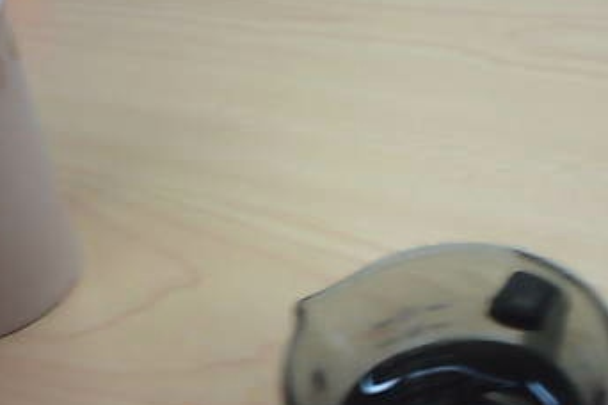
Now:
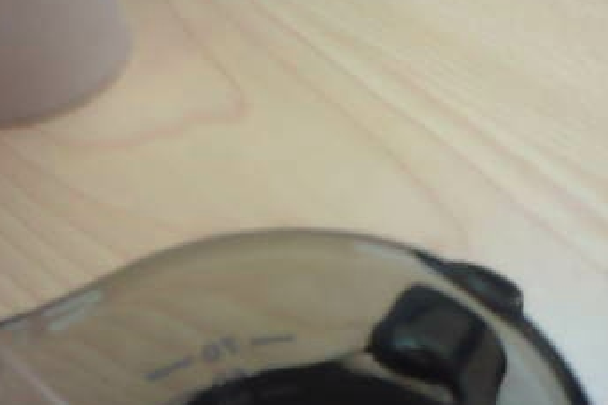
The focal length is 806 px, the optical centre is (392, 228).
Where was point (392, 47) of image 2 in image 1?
[296, 207]
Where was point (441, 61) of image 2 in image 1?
[338, 208]
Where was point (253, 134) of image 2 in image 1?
[213, 291]
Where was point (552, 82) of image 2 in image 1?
[422, 204]
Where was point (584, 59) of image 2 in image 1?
[438, 185]
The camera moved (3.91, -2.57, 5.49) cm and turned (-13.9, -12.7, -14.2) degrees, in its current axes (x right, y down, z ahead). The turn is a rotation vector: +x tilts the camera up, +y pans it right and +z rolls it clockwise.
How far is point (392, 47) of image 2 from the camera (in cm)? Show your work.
In image 1: (296, 207)
Lens distortion: small
Corrected for the turn = (296, 207) rotated by (13.9, 12.7, 14.2) degrees = (508, 6)
Parallax in x = 508 - 392 = 116 px
Pixels from centre = 508 - 392 = 116 px
Depth = (focal length * move right - pixels from centre * move ahead) / parallax = (806 * 3.91 - 116 * 5.49) / 116 = (3151.46 - 636.84) / 116 = 2514.62 / 116 = 21.7 cm
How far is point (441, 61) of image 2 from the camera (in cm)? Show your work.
In image 1: (338, 208)
Lens distortion: small
Corrected for the turn = (338, 208) rotated by (13.9, 12.7, 14.2) degrees = (550, 17)
Parallax in x = 550 - 441 = 109 px
Pixels from centre = 550 - 392 = 158 px
Depth = (focal length * move right - pixels from centre * move ahead) / parallax = (806 * 3.91 - 158 * 5.49) / 109 = (3151.46 - 867.42) / 109 = 2284.04 / 109 = 21.0 cm
